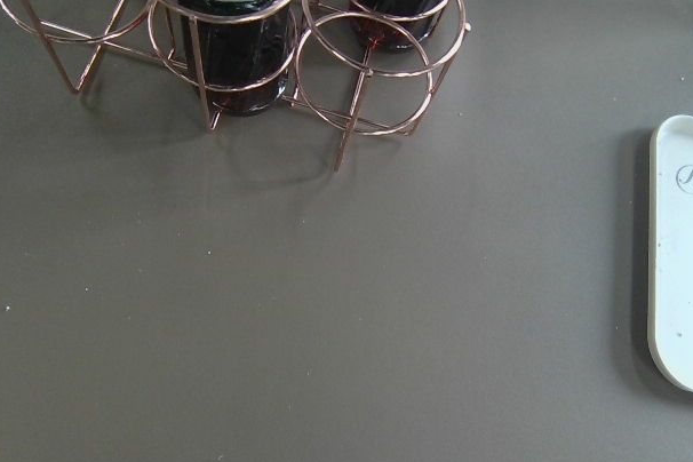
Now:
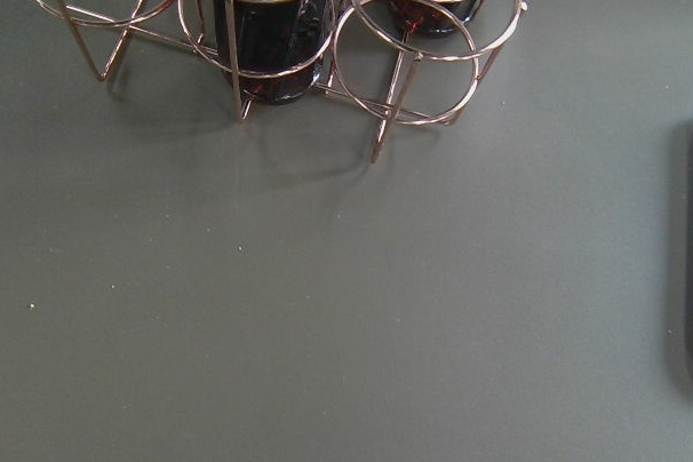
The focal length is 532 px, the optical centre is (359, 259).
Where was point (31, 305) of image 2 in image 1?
[7, 307]
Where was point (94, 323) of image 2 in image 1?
[68, 324]
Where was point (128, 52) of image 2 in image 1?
[102, 66]
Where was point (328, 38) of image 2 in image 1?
[291, 54]
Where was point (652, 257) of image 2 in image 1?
[600, 258]
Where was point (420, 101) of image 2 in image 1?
[381, 112]
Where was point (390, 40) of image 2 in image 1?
[344, 58]
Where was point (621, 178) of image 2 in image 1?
[571, 185]
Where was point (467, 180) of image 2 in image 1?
[425, 186]
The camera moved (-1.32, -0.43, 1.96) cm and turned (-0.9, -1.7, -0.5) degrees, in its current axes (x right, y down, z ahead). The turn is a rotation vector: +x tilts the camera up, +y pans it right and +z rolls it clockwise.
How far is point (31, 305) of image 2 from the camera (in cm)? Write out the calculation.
Match in image 1: (7, 307)
Lens distortion: small
Corrected for the turn = (7, 307) rotated by (0.9, 1.7, 0.5) degrees = (29, 295)
Disparity in y = 295 - 305 = -10 px
Pixels from centre = 295 - 259 = 36 px
Depth = (focal length · move down - pixels from centre · move ahead) / disparity = (532 · (-0.43) - 36 · 1.96) / (-10) = (-228.76 - 70.56) / (-10) = -299.32 / (-10) = 29.9 cm
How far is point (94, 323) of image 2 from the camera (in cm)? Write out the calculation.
Match in image 1: (68, 324)
Lens distortion: small
Corrected for the turn = (68, 324) rotated by (0.9, 1.7, 0.5) degrees = (88, 312)
Disparity in y = 312 - 323 = -11 px
Pixels from centre = 312 - 259 = 53 px
Depth = (focal length · move down - pixels from centre · move ahead) / disparity = (532 · (-0.43) - 53 · 1.96) / (-11) = (-228.76 - 103.88) / (-11) = -332.64 / (-11) = 30.2 cm
